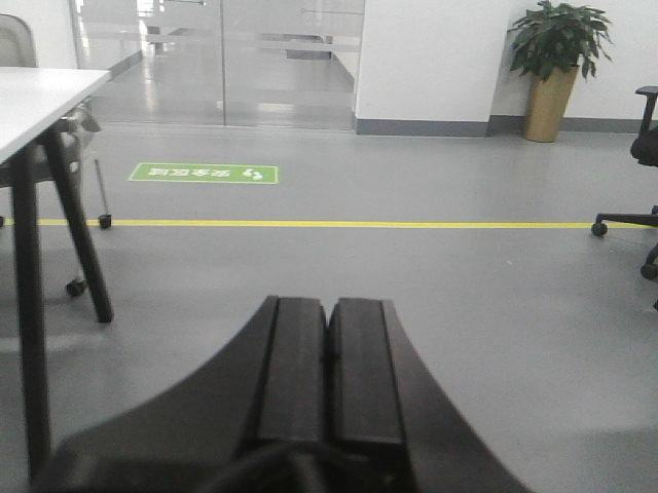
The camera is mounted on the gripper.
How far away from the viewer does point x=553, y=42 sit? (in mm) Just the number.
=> 3352
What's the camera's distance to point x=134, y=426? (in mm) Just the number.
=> 73
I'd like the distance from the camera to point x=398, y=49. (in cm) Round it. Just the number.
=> 343
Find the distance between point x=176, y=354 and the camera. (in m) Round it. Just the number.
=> 1.44
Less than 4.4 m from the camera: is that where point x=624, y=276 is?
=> yep
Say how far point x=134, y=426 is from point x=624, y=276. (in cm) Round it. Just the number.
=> 225
